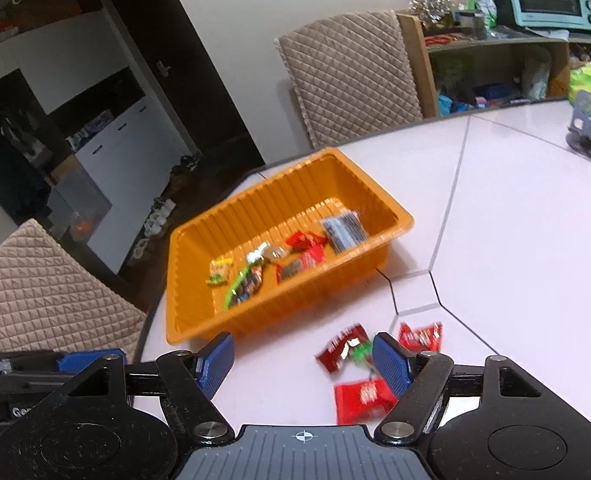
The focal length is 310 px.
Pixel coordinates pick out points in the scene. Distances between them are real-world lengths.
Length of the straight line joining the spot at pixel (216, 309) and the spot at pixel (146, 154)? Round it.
around 102 in

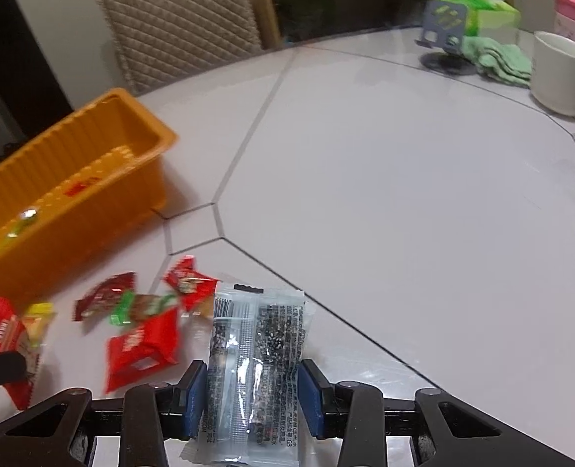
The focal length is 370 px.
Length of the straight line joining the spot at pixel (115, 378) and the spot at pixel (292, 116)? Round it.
around 13 in

